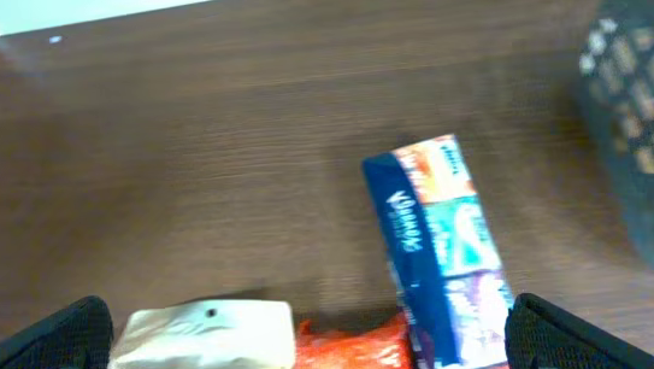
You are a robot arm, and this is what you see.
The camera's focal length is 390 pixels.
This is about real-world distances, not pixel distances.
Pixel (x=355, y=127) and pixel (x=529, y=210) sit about one hundred sixty-nine millimetres from each other.
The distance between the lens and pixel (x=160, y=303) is three hundred forty-three millimetres.
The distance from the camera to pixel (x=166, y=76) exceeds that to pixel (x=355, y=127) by seventy millimetres.
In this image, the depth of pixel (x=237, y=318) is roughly three hundred fourteen millimetres.
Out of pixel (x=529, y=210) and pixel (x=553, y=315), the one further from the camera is pixel (x=529, y=210).
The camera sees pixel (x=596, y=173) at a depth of three hundred twenty-six millimetres.
